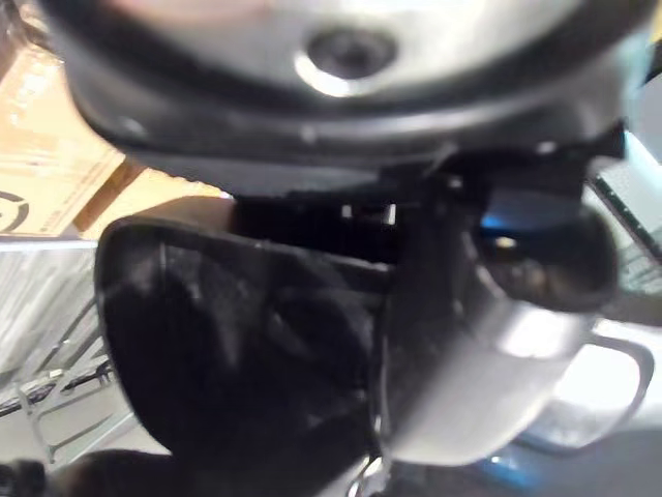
Is the spot at pixel (x=397, y=237) farther from the camera than the spot at pixel (x=139, y=299)?
(A) No
(B) Yes
(A) No
Measure how far the spot at pixel (x=156, y=218) and the spot at pixel (x=58, y=29) are from each other.
(A) 3 cm
(B) 6 cm
(B) 6 cm
I want the depth gap: how far behind the spot at pixel (x=58, y=29) is the spot at pixel (x=156, y=218)?
(A) 6 cm
(B) 10 cm
(C) 3 cm
(A) 6 cm
How far from the camera would you say the spot at pixel (x=203, y=208) is?
(A) 6 cm
(B) 10 cm
(B) 10 cm
Compute the depth of the spot at pixel (x=32, y=466) in camera coordinates.
(A) 16 cm
(B) 9 cm
(C) 5 cm
(B) 9 cm
How far does the spot at pixel (x=142, y=284) lie from the point of view of this shot?
(A) 11 cm
(B) 5 cm
(A) 11 cm
What is the true 3D distance from the spot at pixel (x=397, y=237) to the spot at pixel (x=142, y=284)?
(A) 5 cm
(B) 9 cm
(B) 9 cm
